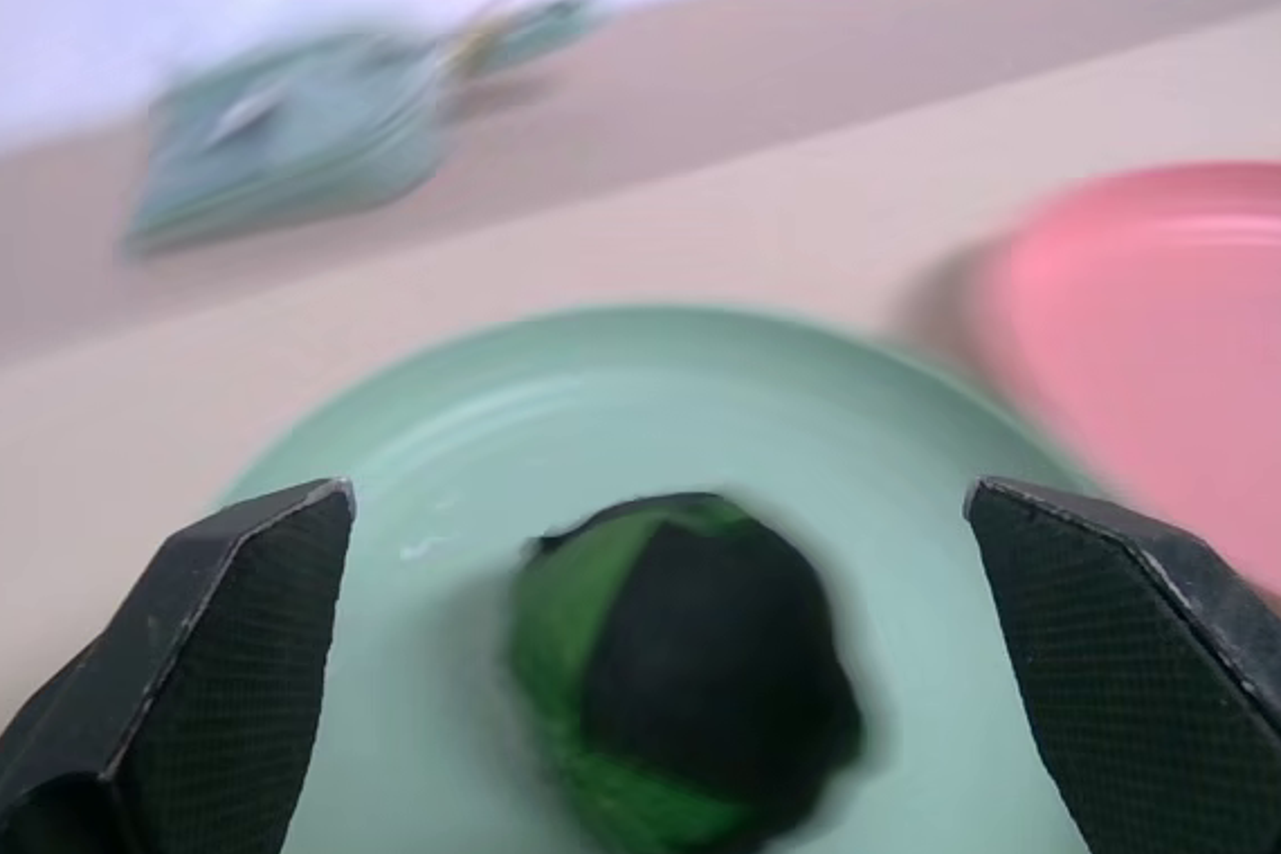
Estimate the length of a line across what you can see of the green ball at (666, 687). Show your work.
Actual span: about 4.8 cm
Opposite edges: (538, 737), (831, 624)
Span in the image = sqrt((831 - 538)^2 + (737 - 624)^2) = 314 px
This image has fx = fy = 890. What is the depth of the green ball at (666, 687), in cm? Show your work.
Distance = focal length * actual span / span in the image = 890 * 4.8 / 314 = 13.6 cm
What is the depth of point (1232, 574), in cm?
7.0
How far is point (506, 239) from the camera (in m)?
0.309
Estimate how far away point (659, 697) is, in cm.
12.8
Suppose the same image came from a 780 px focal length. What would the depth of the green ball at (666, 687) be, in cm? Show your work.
Distance = focal length * actual span / span in the image = 780 * 4.8 / 314 = 11.9 cm
